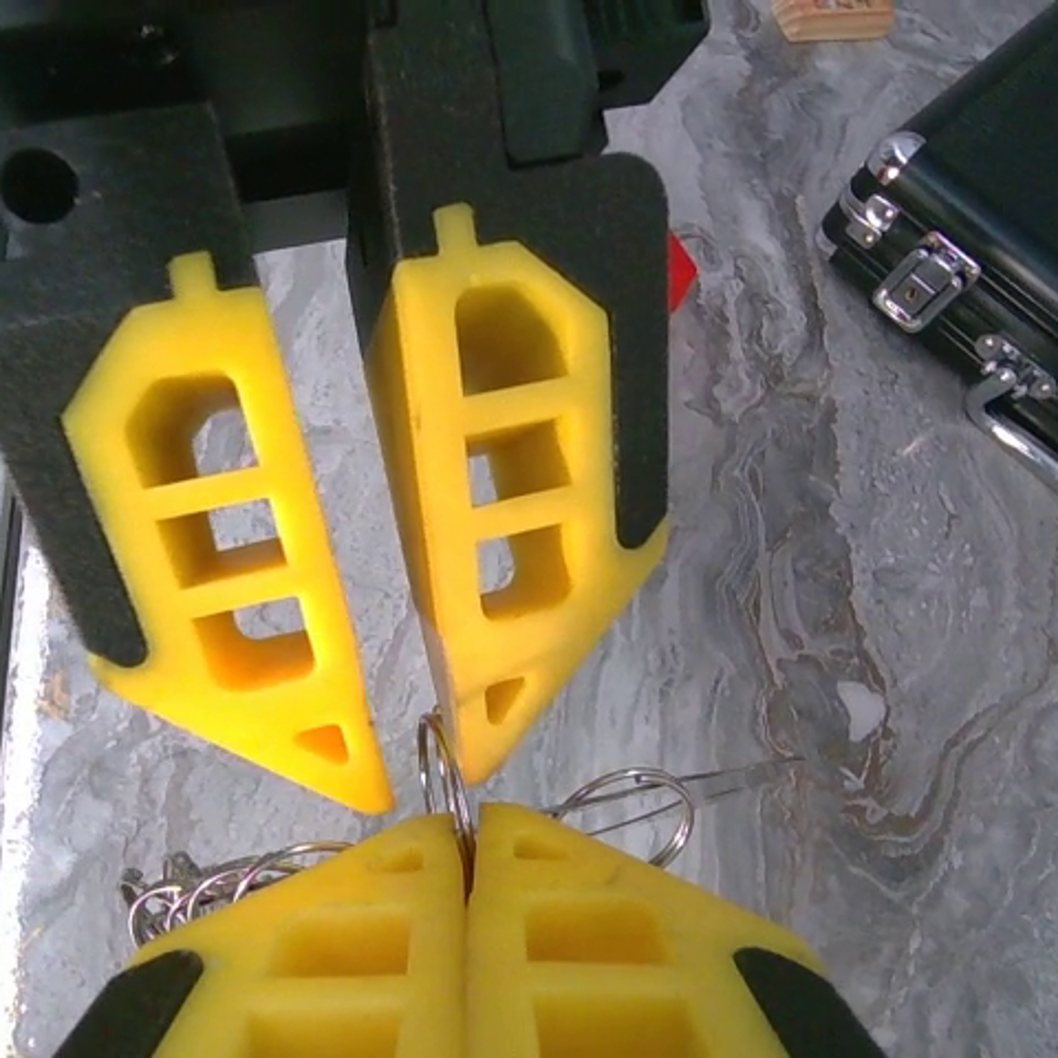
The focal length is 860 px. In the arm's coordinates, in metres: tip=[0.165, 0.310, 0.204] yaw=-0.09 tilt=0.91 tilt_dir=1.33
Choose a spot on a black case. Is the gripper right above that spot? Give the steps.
Black case: pixel (999, 225)
Spot straight below the gripper: (354, 919)
Offset right in the picture ≈ 0.235 m
Offset up in the picture ≈ 0.238 m
Picture right, in the arm's axes = (cos(yaw), sin(yaw)) = (cos(-0.09), sin(-0.09)) = (0.996, -0.090)
Picture up, in the arm's axes = (-sin(yaw), cos(yaw)) = (0.090, 0.996)
Move = offset right × picture right + offset up × picture up = 0.235 × (0.996, -0.090) + 0.238 × (0.090, 0.996) = (0.255, 0.216) m
New position = tip + move = (0.165, 0.310) + (0.255, 0.216) = (0.420, 0.526) m
Length of the move = √(0.255² + 0.216²) = 0.334 m
Lined up (within 0.02 m)? 0.334 ≥ 0.02, so no
